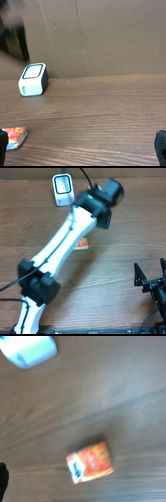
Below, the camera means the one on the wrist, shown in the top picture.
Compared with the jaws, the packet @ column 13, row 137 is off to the left.
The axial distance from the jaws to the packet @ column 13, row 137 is 18.1 cm.
